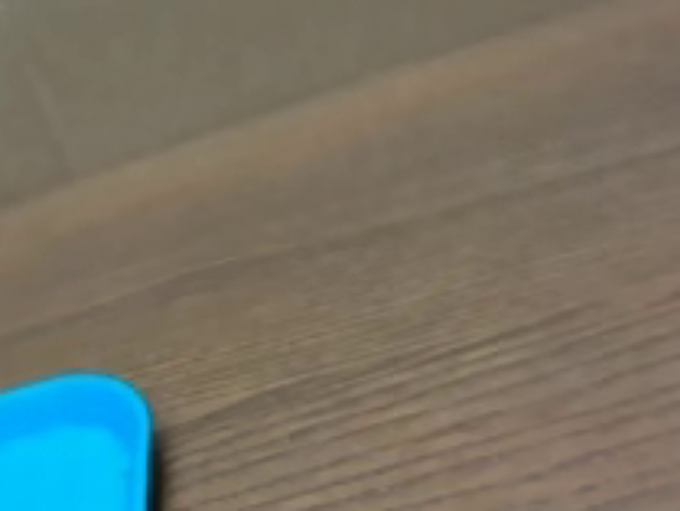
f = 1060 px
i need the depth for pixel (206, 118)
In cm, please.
Approximately 60.5 cm.
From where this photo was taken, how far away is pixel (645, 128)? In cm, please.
Looks like 48.1 cm.
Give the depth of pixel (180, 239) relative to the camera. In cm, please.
51.6 cm from the camera.
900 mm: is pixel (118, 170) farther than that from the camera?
no
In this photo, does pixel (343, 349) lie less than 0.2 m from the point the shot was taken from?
no
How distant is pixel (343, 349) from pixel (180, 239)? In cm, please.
About 13.5 cm, straight-line.
